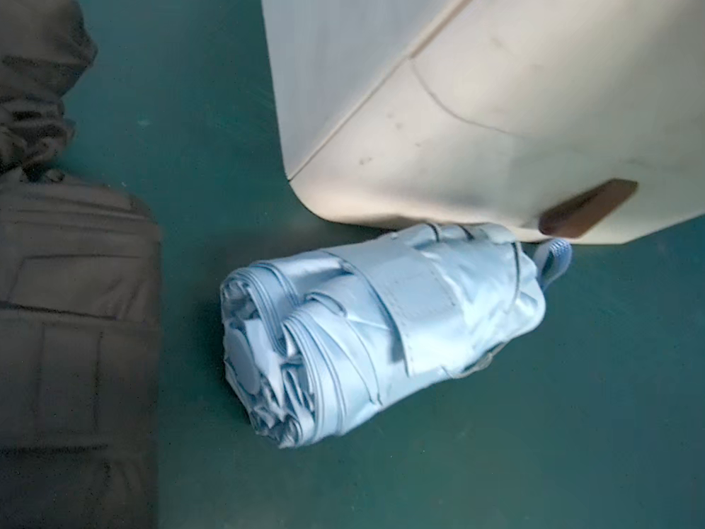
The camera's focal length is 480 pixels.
The folded light blue umbrella located at 371,333 has a depth from the camera of 15.6 centimetres.
Pixel 559,514 appears at a camera distance of 25.0 centimetres.
For pixel 66,498 versus pixel 592,177, the deeper object is pixel 592,177.
Of pixel 582,216 and pixel 455,362, the more remote from the camera is pixel 582,216.
Pixel 309,336 appears at a camera distance of 14.4 centimetres.
Between pixel 592,177 and the folded light blue umbrella located at 371,333, the distance is 12.5 centimetres.
The depth of pixel 54,130 is 13.0 centimetres.
